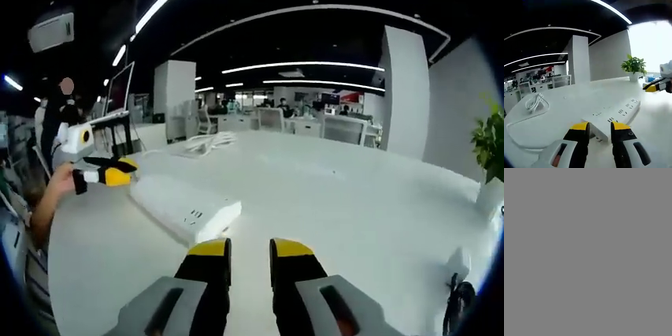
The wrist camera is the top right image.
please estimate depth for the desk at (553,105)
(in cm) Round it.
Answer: Estimated at 34 cm.
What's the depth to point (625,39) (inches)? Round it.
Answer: It's about 81 in away.
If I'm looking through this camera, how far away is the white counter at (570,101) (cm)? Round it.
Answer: Around 38 cm.
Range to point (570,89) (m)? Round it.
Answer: It's roughly 0.71 m from the lens.
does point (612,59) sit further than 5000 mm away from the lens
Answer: Nope
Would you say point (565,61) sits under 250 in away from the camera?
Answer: Yep
